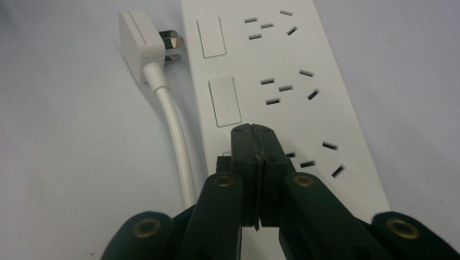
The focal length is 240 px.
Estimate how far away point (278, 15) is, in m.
0.147
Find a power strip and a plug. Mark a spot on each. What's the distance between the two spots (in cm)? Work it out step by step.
Power strip: pixel (269, 82), depth ~ 13.5 cm
Plug: pixel (145, 42), depth ~ 13.4 cm
Offset in the image plane ~ 7.4 cm
Depth offset = 13.5 - 13.4 = 0.1 cm
Distance = sqrt(offset in the image plane**2 + depth offset**2) = sqrt(7.4**2 + 0.1**2) = 7.4 cm
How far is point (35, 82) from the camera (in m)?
0.168
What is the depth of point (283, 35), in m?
0.143
